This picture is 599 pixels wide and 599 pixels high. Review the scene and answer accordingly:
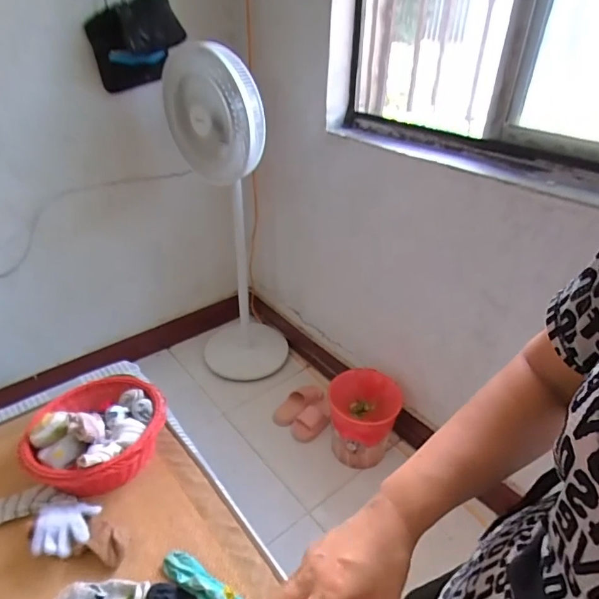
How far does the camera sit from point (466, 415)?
40.4 cm

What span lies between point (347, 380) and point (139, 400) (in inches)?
28.79

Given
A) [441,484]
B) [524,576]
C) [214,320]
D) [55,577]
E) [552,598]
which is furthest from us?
[214,320]

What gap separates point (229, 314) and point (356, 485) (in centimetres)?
99.8

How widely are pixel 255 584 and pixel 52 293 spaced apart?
1305mm

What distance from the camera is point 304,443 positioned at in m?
1.532

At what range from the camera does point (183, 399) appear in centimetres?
164.3

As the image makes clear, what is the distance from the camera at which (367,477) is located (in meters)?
1.426

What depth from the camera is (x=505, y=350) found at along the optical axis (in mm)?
1125

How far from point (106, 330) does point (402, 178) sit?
1.321 m

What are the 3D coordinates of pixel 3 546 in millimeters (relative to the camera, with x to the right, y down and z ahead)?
(-533, 445, 792)

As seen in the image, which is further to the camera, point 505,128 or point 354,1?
point 354,1

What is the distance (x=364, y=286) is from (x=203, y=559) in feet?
3.321

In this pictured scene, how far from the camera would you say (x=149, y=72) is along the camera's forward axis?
135.8cm

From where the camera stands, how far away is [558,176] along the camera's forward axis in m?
0.967

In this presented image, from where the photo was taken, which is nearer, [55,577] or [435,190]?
[55,577]

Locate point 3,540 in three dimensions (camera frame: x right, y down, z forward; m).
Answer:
(-0.540, 0.440, 0.802)

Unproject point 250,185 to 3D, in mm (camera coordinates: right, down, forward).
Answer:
(-193, -444, 1716)

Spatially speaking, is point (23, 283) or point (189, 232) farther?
point (189, 232)

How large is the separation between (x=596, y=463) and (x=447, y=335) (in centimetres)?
111.7

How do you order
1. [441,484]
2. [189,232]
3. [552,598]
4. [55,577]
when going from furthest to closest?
[189,232]
[55,577]
[441,484]
[552,598]

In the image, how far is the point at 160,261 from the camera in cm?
182.9

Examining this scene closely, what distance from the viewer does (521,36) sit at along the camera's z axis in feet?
3.206
